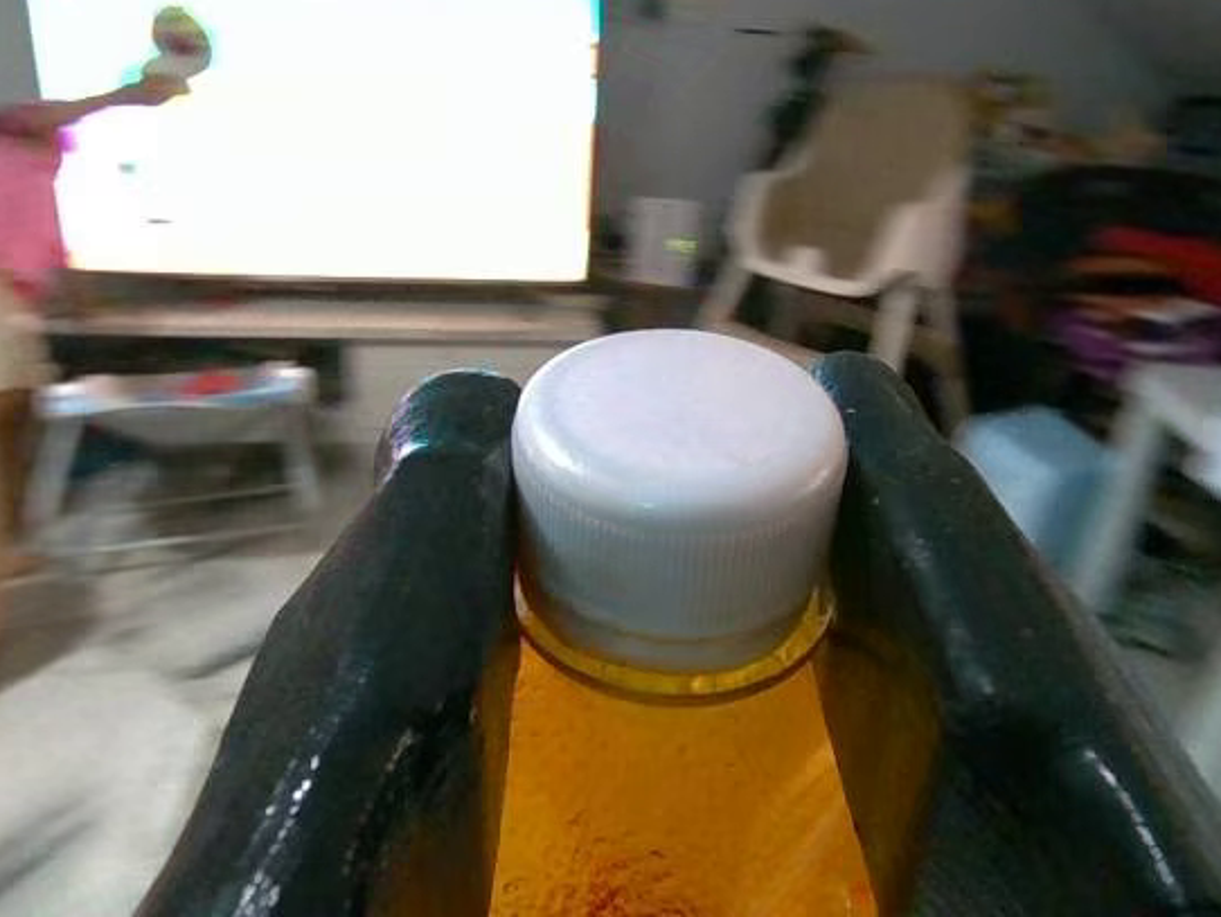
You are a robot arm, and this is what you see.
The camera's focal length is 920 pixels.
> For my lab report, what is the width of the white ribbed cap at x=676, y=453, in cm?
About 2.5 cm
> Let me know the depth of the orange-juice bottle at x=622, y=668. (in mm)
About 74 mm
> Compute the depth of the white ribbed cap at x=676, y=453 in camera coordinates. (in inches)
About 2.8 in
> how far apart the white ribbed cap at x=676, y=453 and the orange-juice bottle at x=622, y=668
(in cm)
About 1.9 cm
